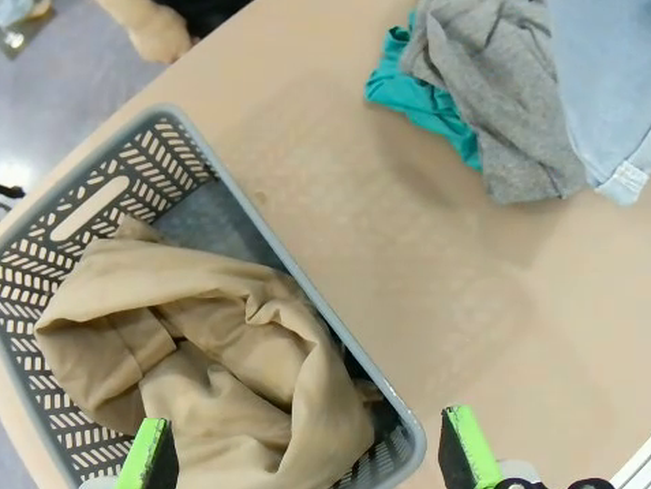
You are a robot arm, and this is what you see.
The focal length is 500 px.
Prompt: By how much does the camera's distance to the surface at [216, 15] exceed its distance to the teal tee at [431, 94]?
A. 70 mm B. 170 mm C. 265 mm D. 109 mm
Response: C

Prompt: What's the camera depth reading for the surface at [466, 227]?
A. 736 mm B. 234 mm C. 132 mm D. 415 mm
Response: D

Prompt: Distance of the surface at [358, 366] from the lens?
A. 395 mm B. 558 mm
Response: A

Prompt: What's the 3D distance the teal tee at [431, 94] to the surface at [216, 15]?
A. 424 mm B. 45 mm C. 201 mm D. 95 mm
Response: A

Prompt: Taking 280 mm as the threshold, is the surface at [219, 219] beyond it from the camera?
A. No B. Yes
Response: B

Prompt: Of the two, the surface at [4, 21] and the surface at [479, 295], which is closest to the camera?
A. the surface at [479, 295] B. the surface at [4, 21]
Response: A

Prompt: Estimate the camera's range to the surface at [48, 250].
A. 374 mm B. 526 mm
Response: A

Prompt: The surface at [479, 295] and the surface at [466, 227]: distance?
A. 91 mm B. 59 mm
Response: B

